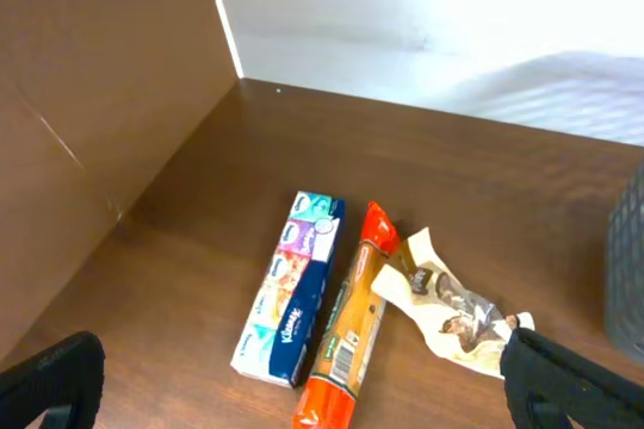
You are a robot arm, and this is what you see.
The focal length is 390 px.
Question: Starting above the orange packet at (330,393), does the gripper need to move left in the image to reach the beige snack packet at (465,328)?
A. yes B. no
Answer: B.

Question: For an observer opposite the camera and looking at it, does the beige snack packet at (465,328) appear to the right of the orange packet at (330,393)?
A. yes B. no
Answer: B.

